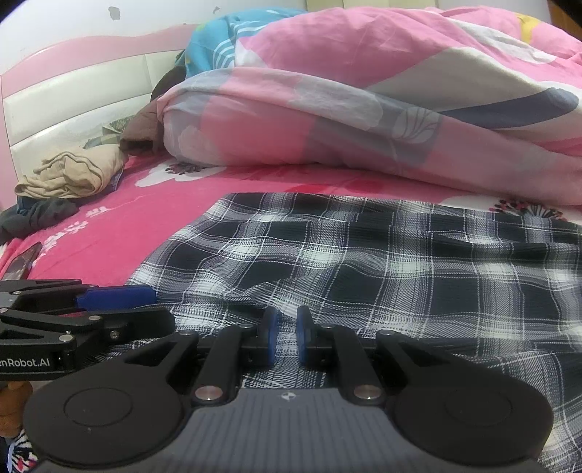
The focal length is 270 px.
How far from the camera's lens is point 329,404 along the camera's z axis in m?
0.052

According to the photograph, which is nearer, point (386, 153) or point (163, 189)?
point (386, 153)

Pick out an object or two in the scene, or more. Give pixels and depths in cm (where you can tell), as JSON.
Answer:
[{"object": "pink-and-white headboard", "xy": [73, 102]}, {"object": "dark cloth", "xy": [36, 215]}, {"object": "crumpled beige cloth", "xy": [73, 175], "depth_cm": 37.8}]

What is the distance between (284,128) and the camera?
1.126 ft

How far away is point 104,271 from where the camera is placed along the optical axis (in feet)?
0.712

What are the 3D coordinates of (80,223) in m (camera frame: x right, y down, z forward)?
(-0.332, -0.042, 0.336)

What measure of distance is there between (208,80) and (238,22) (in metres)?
0.164

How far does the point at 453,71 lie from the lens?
0.642ft

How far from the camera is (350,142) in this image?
31.3 cm

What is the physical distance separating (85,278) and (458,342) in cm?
30.2

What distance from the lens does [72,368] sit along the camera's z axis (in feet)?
0.273

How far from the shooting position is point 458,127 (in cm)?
23.1

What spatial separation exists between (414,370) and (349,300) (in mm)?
95

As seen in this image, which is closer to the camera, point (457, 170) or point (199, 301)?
point (199, 301)

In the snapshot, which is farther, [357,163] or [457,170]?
[357,163]

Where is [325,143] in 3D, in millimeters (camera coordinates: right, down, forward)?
(46, -142, 337)

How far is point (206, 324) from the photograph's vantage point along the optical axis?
0.485 feet

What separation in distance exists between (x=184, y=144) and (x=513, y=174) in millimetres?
531
